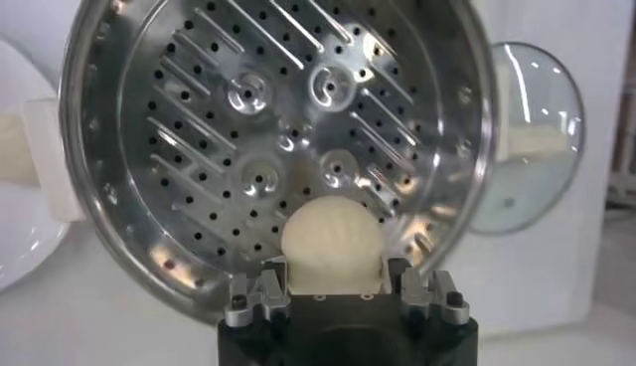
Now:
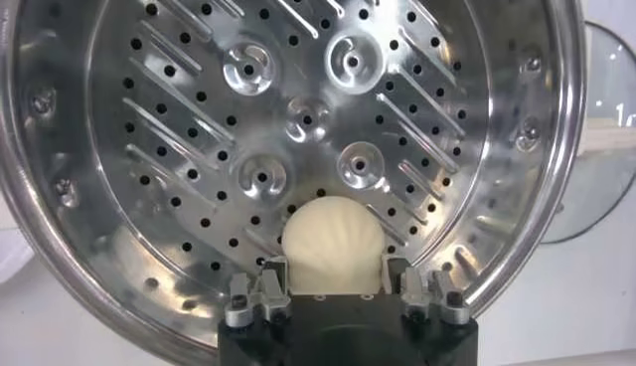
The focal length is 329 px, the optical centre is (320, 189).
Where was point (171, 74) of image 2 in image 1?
[186, 97]
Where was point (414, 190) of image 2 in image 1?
[381, 188]
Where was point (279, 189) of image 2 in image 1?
[273, 188]
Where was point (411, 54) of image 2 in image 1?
[377, 80]
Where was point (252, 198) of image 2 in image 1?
[251, 196]
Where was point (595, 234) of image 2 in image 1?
[542, 224]
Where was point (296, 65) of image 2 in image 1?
[286, 90]
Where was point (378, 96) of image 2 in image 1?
[351, 114]
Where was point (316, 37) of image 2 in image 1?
[302, 68]
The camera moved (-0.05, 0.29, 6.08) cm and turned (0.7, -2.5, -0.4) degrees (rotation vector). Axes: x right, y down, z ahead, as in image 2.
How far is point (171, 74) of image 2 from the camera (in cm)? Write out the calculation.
In image 1: (186, 97)
Lens distortion: small
With the camera's turn undone = (186, 97) rotated by (-0.7, 2.5, 0.4) degrees = (203, 102)
Parallax in x = 203 - 171 = 32 px
Pixels from centre = 203 - 320 = -117 px
Depth = (focal length · move right - pixels from centre · move ahead) / parallax = (329 · (-0.05) - (-117) · 6.08) / 32 = (-16.45 - (-711.36)) / 32 = 694.91 / 32 = 21.7 cm
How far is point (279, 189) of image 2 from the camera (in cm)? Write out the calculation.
In image 1: (273, 188)
Lens distortion: small
With the camera's turn undone = (273, 188) rotated by (-0.7, 2.5, 0.4) degrees = (288, 192)
Parallax in x = 288 - 279 = 9 px, too small to triangulate
Depth by eye ≈ 23.6 cm
